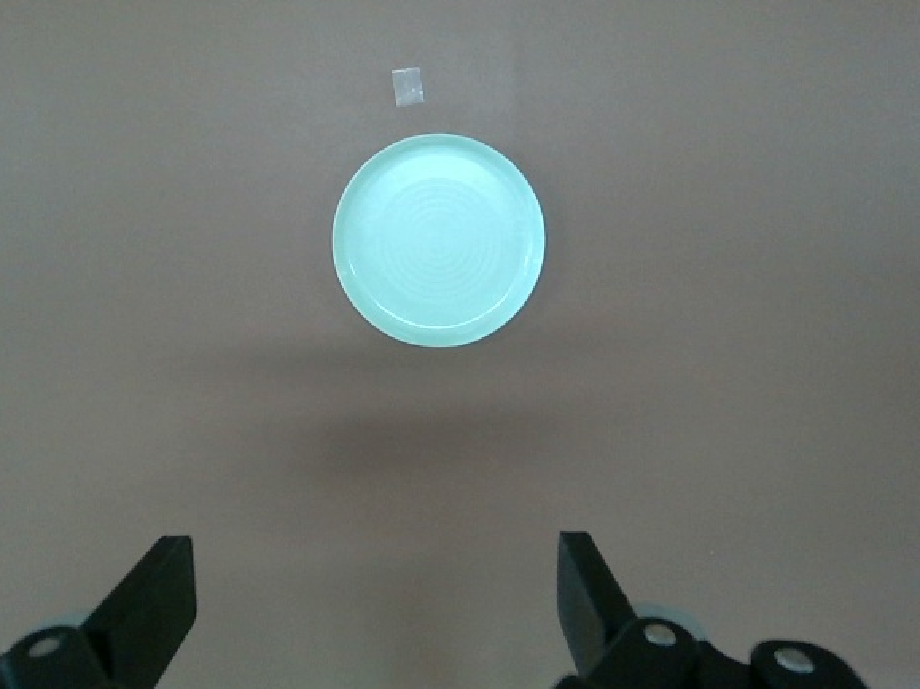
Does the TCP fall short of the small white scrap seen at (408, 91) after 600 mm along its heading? no
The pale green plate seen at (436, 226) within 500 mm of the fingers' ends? yes
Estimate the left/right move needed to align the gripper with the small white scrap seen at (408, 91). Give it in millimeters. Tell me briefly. 3 mm right.
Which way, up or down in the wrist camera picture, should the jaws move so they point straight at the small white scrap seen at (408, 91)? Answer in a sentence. Go up to aim at the small white scrap seen at (408, 91).
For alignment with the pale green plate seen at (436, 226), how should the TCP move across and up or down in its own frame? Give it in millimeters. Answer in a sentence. To line the gripper up with the pale green plate seen at (436, 226) in its own frame, it should move 28 mm right and 105 mm up.
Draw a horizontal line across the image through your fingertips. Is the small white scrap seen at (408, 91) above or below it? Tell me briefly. The small white scrap seen at (408, 91) appears above the fingertips in the image.
